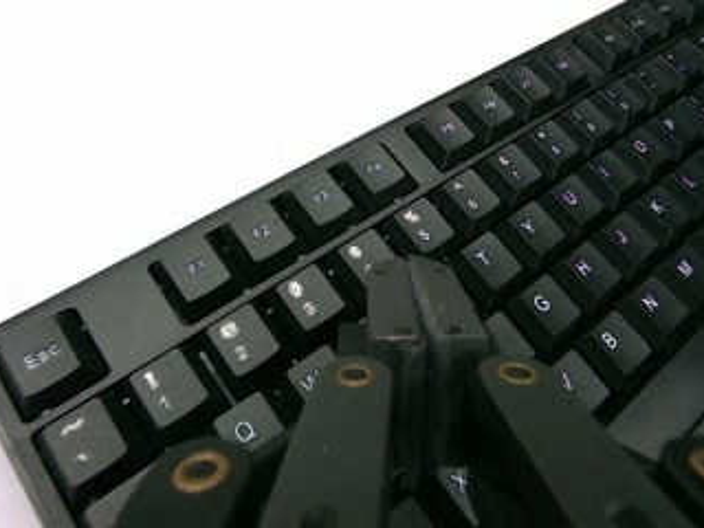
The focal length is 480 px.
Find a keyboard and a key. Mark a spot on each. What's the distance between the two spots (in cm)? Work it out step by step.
Keyboard: at (606, 177), depth ≈ 15.2 cm
Key: at (47, 359), depth ≈ 10.4 cm
Gap in the image plane ≈ 15.4 cm
Depth gap = 15.2 − 10.4 = 4.8 cm
Straight-line distance = √(gap in the image plane² + depth gap²) = √(15.4² + 4.8²) = 16.1 cm
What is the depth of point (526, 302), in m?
0.13
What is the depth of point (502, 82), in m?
0.16
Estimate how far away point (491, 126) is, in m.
0.15
